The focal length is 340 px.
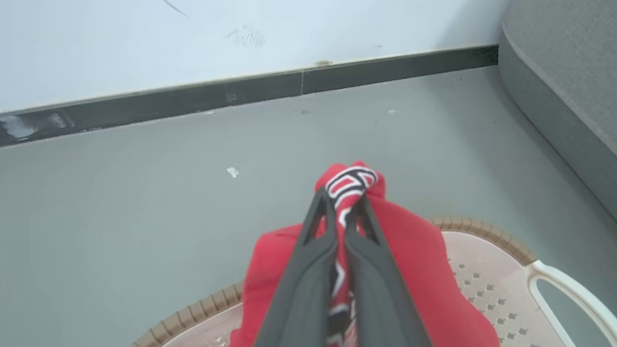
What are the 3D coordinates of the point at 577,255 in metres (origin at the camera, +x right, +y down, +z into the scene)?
(0.337, 0.105, 0.393)

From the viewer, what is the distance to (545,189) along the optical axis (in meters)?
0.444

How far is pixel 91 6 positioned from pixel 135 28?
43 mm

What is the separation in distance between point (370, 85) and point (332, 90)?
6.4 centimetres

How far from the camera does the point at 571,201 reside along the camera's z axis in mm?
434

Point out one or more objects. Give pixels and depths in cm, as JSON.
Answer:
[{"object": "handle", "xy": [598, 317], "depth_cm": 18.4}]

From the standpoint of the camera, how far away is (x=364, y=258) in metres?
0.079

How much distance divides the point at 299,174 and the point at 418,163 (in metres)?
0.165

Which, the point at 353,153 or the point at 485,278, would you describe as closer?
the point at 485,278

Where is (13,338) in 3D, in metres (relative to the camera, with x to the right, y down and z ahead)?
(-0.264, 0.148, 0.328)

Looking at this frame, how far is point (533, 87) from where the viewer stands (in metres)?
0.417

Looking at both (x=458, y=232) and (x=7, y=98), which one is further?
(x=7, y=98)

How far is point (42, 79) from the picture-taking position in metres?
0.386

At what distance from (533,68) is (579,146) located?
0.115 metres

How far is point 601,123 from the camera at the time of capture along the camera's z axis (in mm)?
338

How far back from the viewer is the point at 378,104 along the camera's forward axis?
51.3 cm

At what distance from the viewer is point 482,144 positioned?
48.4 centimetres

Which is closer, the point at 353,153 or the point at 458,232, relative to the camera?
the point at 458,232
